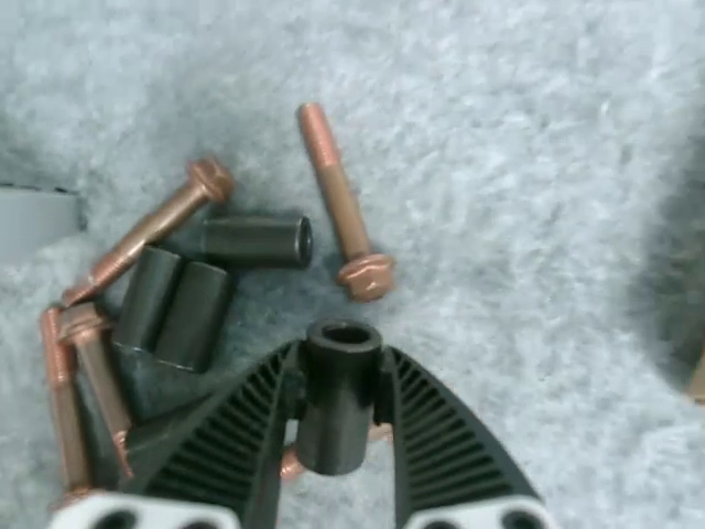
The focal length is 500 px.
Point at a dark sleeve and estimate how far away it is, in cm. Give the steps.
Pixel: (335, 414)
Opposite edges: (333, 475), (345, 320)
Span in the image = √((345 - 333)² + (475 - 320)²) = 155 px
Actual span ≈ 3.9 cm
Depth = focal length × actual span / span in the image = 500 × 3.9 / 155 = 12.6 cm
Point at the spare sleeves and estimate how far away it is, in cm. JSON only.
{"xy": [193, 315], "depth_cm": 16.4}
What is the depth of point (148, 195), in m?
0.19
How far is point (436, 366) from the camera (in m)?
0.16
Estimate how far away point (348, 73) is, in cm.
18.7
